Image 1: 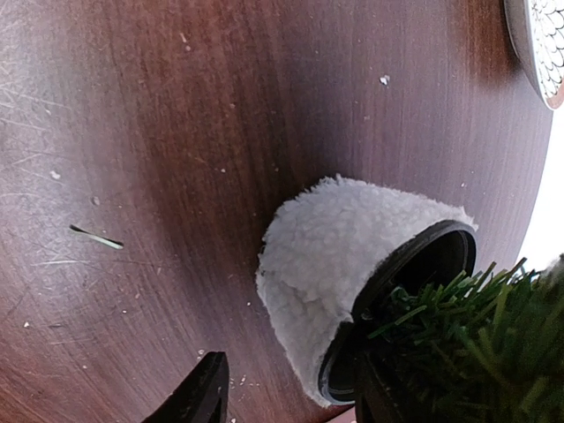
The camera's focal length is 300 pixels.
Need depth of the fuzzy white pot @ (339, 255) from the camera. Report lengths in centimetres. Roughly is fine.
About 10 centimeters.
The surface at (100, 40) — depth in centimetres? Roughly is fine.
About 8 centimeters.
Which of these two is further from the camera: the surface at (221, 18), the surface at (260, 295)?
The surface at (260, 295).
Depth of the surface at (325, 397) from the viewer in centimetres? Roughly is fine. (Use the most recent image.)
About 10 centimeters.
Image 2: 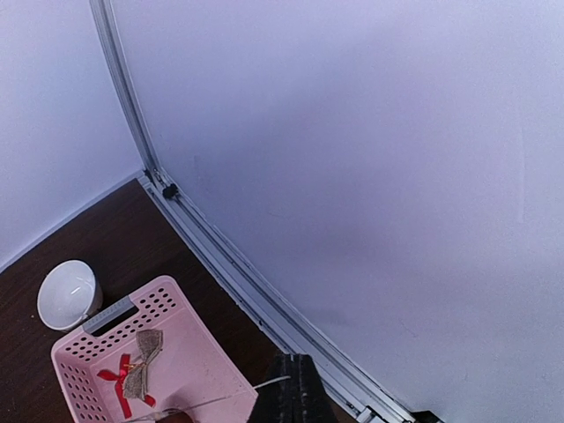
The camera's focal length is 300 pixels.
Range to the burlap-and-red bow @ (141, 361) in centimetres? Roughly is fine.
About 35 centimeters.
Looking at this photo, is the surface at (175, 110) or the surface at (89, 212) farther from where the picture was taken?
The surface at (89, 212).
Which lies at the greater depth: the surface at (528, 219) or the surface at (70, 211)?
The surface at (70, 211).
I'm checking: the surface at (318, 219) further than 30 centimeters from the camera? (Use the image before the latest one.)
No.
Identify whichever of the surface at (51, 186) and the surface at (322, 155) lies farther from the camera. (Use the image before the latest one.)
The surface at (322, 155).
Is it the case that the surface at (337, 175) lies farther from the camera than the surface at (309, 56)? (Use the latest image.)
Yes.
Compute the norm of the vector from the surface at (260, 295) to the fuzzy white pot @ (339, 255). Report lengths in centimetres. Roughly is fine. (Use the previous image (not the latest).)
About 6 centimeters.
